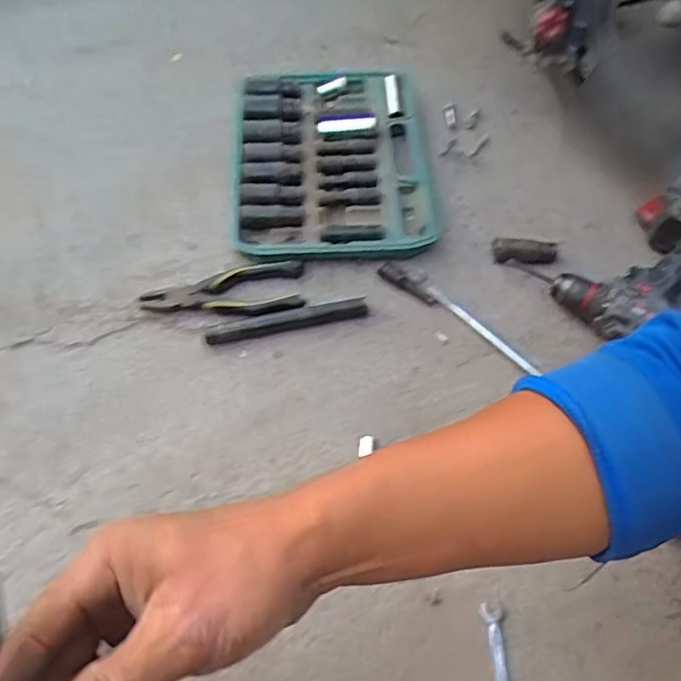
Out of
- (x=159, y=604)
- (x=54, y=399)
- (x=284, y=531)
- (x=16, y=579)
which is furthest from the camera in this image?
(x=54, y=399)

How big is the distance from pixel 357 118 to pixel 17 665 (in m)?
0.70

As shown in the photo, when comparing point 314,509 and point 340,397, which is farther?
point 340,397

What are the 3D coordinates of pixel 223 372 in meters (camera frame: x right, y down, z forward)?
(-0.130, 0.035, 0.622)

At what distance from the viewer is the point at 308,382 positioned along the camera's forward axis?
2.008 ft

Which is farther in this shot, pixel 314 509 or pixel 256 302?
pixel 256 302

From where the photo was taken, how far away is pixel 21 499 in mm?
547

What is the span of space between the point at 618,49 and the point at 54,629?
31.58 inches

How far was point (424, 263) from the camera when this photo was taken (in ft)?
2.23

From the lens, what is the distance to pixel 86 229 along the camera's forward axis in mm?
703

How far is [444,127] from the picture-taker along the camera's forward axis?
31.02 inches

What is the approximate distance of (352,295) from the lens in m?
0.67

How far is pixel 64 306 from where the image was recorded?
0.66 m

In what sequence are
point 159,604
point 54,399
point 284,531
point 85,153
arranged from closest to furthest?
point 159,604 → point 284,531 → point 54,399 → point 85,153

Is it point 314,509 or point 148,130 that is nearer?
point 314,509

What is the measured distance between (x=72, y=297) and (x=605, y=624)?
0.66 m

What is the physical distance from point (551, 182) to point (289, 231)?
35.5 cm

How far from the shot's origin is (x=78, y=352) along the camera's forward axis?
63.4 centimetres

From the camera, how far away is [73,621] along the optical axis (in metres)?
0.23

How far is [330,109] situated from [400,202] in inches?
7.36

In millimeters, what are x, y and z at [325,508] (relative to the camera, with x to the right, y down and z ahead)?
(-7, 76, 251)

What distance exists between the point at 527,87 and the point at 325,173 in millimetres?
382

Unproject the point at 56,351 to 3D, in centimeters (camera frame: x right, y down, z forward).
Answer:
(-32.1, 1.3, 63.0)
